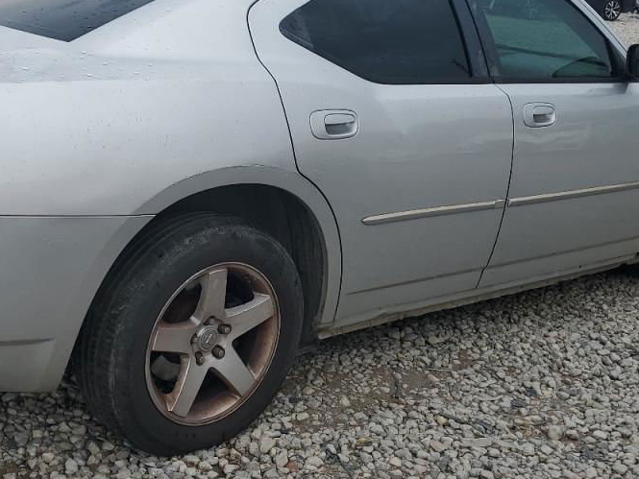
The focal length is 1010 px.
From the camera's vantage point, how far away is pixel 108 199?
2600mm

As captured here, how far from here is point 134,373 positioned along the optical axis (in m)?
2.83

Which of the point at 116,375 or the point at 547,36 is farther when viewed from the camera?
the point at 547,36

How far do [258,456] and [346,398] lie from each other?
1.82ft

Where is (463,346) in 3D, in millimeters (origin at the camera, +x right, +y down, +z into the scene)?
(594, 441, 4296)

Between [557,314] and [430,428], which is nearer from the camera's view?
[430,428]

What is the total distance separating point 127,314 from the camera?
9.02 feet

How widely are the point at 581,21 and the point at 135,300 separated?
255 centimetres

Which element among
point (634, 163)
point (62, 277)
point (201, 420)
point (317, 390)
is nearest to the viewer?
point (62, 277)

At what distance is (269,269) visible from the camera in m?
3.07

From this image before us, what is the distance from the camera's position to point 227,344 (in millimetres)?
3066

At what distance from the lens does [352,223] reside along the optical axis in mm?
3298

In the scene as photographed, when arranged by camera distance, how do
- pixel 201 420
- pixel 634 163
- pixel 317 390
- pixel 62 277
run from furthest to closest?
pixel 634 163 > pixel 317 390 > pixel 201 420 > pixel 62 277

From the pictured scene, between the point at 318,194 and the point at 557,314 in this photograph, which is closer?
the point at 318,194

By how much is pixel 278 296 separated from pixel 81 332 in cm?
63

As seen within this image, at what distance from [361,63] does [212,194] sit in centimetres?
74

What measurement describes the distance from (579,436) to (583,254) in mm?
1027

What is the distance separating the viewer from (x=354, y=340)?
422cm

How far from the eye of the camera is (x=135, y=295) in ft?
9.03

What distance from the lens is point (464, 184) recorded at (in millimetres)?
3638

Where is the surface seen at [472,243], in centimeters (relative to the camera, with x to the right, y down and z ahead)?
(56, 1, 381)

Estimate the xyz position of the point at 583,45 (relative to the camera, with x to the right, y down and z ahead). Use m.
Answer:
(1.11, -0.82, 4.35)

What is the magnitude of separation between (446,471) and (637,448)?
78cm
